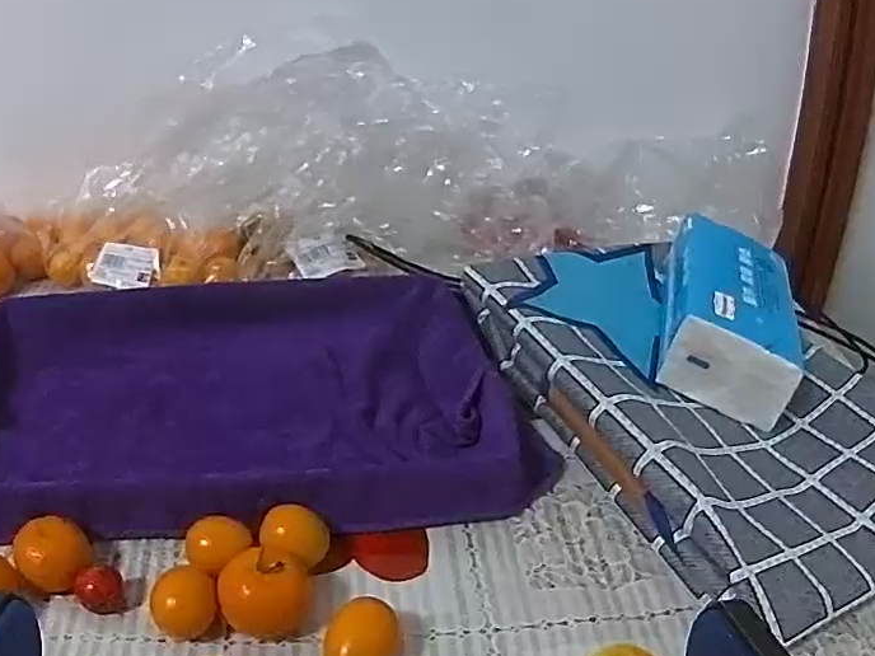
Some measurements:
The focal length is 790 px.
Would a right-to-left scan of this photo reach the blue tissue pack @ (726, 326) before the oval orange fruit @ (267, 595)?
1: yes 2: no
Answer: 1
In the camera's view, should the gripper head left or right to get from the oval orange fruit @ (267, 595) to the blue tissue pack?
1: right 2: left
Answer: 1
